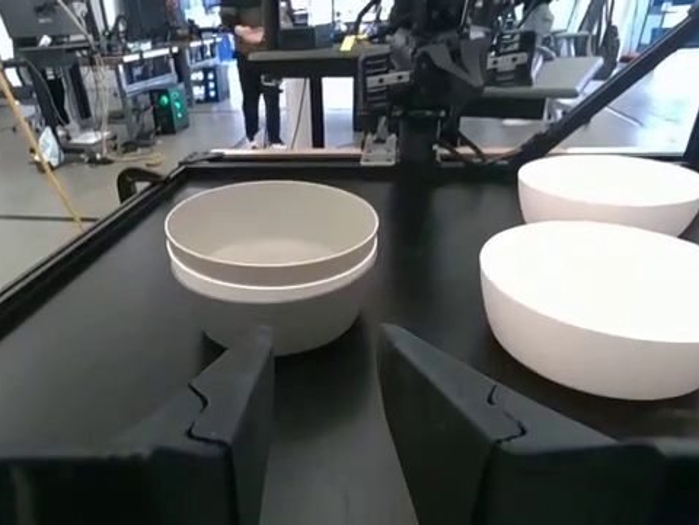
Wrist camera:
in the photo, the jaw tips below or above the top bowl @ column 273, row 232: Below
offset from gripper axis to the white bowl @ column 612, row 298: Right: 9 inches / down: 4 inches
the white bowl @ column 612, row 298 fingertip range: 14 inches
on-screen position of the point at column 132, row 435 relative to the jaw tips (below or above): Below
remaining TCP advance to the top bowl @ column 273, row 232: 12 inches
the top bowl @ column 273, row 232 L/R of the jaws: Left
